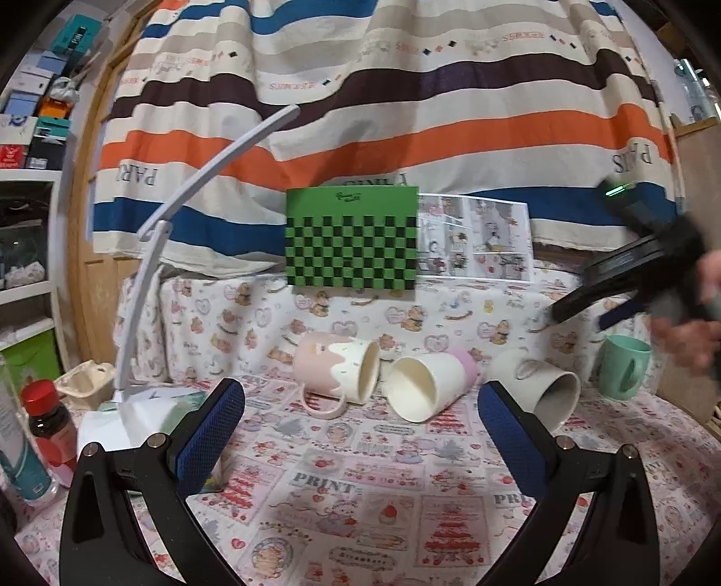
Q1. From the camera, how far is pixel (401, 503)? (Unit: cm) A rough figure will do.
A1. The camera is separated from pixel (401, 503) by 18 centimeters.

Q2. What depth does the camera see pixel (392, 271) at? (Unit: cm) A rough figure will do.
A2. Pixel (392, 271) appears at a camera distance of 35 centimeters.

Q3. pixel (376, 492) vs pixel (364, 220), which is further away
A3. Checking pixel (376, 492) against pixel (364, 220), the farther from the camera turns out to be pixel (364, 220).

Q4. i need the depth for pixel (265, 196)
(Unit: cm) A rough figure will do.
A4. Pixel (265, 196) has a depth from the camera of 41 centimeters.

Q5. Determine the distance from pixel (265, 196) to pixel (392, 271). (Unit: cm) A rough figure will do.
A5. The straight-line distance between pixel (265, 196) and pixel (392, 271) is 24 centimeters.

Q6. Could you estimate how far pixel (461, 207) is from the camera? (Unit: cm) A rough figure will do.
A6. The distance from the camera to pixel (461, 207) is 46 centimeters.

